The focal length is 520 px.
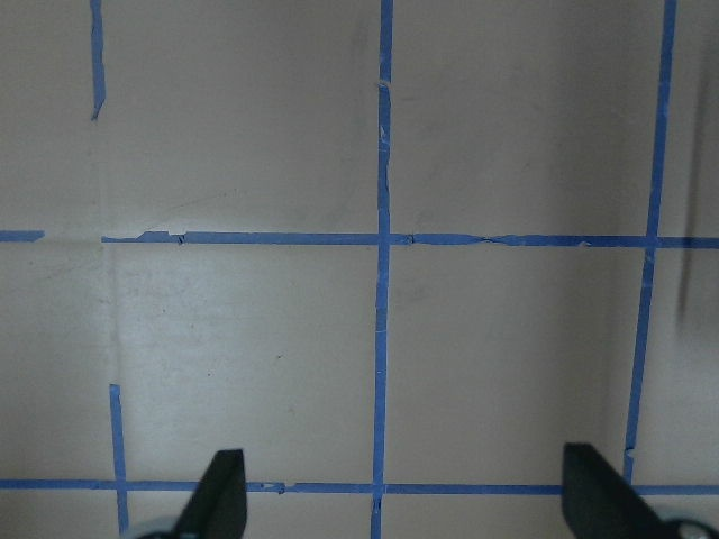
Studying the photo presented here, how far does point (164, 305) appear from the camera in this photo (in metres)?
0.468

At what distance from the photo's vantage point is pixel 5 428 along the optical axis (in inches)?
19.17

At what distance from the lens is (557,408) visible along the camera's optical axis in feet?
1.589

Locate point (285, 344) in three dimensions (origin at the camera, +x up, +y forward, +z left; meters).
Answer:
(-0.068, 0.474, 0.069)

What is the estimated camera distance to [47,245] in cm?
46.0

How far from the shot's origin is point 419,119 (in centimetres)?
44.4

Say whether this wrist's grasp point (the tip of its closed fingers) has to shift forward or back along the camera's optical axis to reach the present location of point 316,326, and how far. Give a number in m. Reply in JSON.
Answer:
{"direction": "forward", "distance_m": 0.311}

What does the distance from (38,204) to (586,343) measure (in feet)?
1.647

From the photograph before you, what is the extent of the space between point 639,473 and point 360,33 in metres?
0.476

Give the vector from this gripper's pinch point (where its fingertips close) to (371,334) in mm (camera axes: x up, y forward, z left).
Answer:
(-1, 313, 3)

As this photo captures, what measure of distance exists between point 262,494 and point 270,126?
34.1cm

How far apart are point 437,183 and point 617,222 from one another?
0.162m

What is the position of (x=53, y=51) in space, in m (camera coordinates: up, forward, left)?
(0.183, 0.435, 0.258)

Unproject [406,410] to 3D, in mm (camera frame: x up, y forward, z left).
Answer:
(-131, 485, -41)

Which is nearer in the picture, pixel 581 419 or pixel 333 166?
pixel 333 166

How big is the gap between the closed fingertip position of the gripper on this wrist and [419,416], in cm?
33.7

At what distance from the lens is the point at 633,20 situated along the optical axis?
0.432 m

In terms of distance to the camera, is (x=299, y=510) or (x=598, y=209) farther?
(x=299, y=510)

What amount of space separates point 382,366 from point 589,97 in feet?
0.965

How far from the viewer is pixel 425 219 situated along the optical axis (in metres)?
0.457

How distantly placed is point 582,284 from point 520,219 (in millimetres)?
82

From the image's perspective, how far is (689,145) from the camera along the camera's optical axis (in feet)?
1.467

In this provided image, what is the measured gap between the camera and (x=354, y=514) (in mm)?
501

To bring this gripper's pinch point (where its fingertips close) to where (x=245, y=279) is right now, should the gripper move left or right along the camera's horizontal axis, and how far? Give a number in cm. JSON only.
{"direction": "left", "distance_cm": 11.5}
